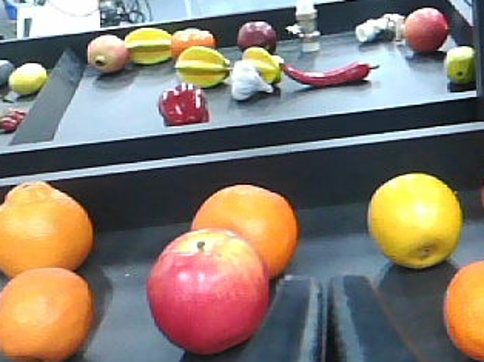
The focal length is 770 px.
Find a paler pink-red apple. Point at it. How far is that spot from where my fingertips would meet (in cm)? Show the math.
Where the fingertips would meet: pixel (318, 336), depth ≈ 12.0 cm
Paler pink-red apple: pixel (207, 282), depth ≈ 58.8 cm
Forward = object depth − fingertip depth = 58.8 − 12.0 = 46.8 cm
Right of the fingertips ≈ -8.5 cm
Down from the fingertips ≈ 7.5 cm
Distance = √(forward² + right² + down²) = √(46.8² + (-8.5)² + 7.5²) = 48.2 cm
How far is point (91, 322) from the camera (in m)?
0.69
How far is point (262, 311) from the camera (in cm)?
62.1
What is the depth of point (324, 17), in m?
1.59
